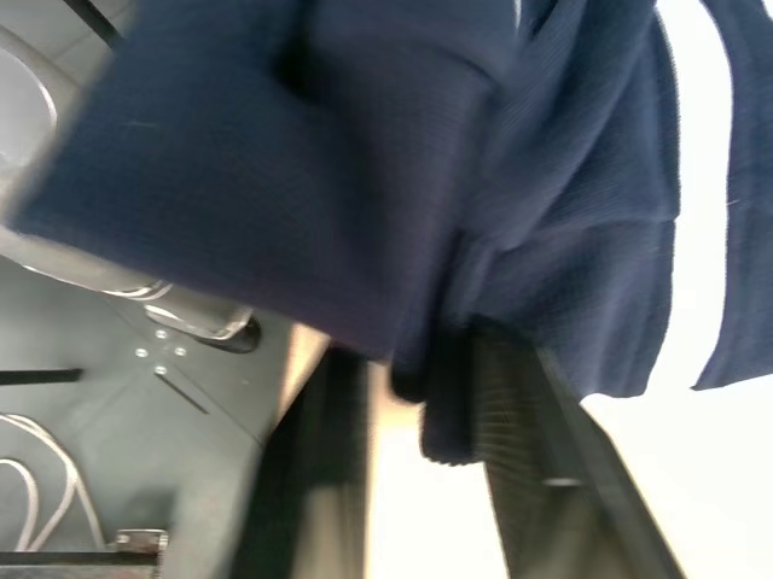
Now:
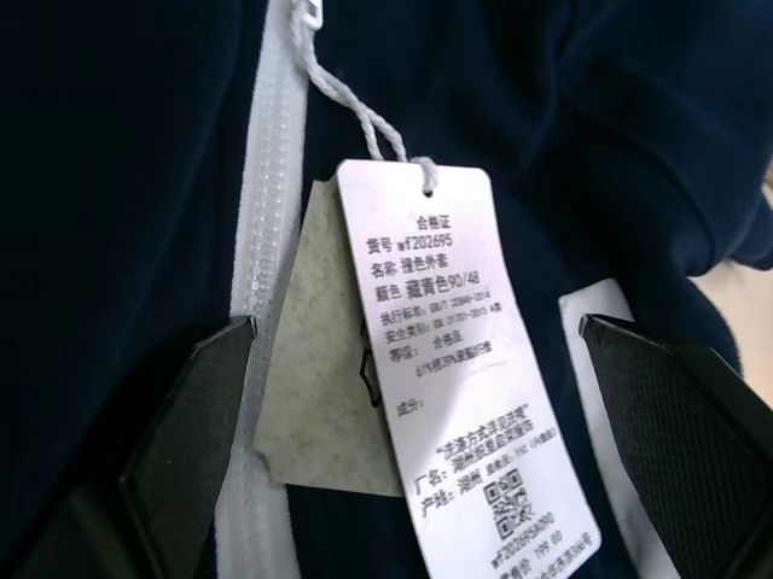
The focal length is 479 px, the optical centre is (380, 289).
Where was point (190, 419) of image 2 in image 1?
on the gripper
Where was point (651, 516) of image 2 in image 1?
on the gripper
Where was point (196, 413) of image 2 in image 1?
on the gripper
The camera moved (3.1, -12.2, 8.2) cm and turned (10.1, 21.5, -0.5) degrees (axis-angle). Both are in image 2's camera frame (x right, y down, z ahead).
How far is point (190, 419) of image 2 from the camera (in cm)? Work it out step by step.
Match in image 1: it moves with the camera, so can't triangulate
Depth ~ 6.9 cm
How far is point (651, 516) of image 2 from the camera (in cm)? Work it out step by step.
Match in image 1: it moves with the camera, so can't triangulate
Depth ~ 7.7 cm
